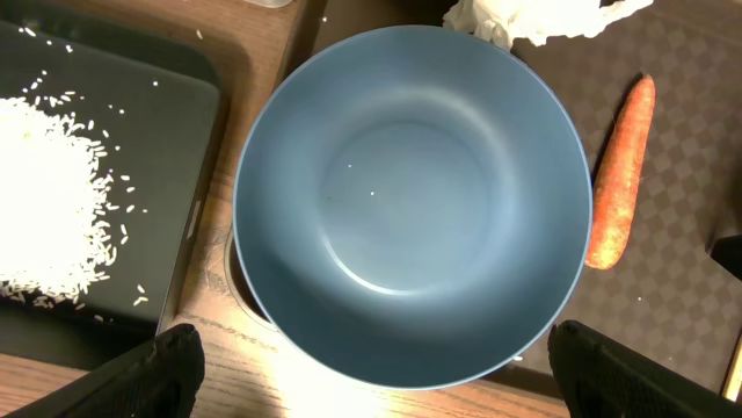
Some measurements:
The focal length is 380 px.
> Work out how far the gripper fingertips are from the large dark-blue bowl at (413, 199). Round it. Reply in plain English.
Straight-line range from the fingertips to the large dark-blue bowl at (413, 199): 0.16 m.
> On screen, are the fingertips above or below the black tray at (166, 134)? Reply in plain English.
The fingertips appear below the black tray at (166, 134) in the picture.
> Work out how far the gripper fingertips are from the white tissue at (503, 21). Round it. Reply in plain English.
Straight-line range from the fingertips to the white tissue at (503, 21): 0.22 m.
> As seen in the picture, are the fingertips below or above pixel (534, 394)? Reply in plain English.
The fingertips appear above pixel (534, 394) in the picture.
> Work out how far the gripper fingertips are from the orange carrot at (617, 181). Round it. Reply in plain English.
Straight-line range from the fingertips to the orange carrot at (617, 181): 0.22 m.
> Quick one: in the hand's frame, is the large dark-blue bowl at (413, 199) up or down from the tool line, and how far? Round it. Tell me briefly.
Shift 0.03 m down.
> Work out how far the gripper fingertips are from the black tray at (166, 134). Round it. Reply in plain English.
Straight-line range from the fingertips to the black tray at (166, 134): 0.21 m.
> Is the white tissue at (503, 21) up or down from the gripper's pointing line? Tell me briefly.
Move the gripper up.
